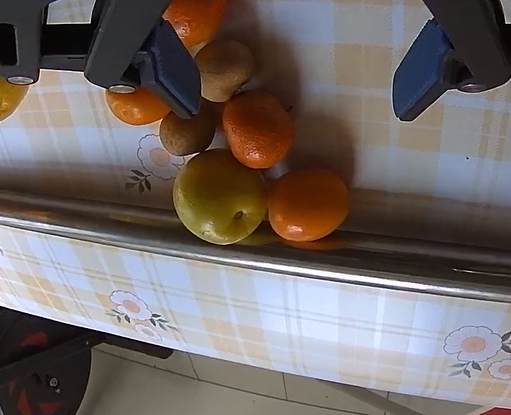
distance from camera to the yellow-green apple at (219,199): 8.5 in.
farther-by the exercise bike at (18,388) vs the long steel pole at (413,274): 32.1 in.
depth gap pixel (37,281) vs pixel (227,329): 2.6 in.
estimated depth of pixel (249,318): 13.1 in.
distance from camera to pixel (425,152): 8.1 in.
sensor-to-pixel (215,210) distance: 8.6 in.
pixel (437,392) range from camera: 12.7 in.
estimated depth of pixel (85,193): 12.1 in.
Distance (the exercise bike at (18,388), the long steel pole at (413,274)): 45.5 in.
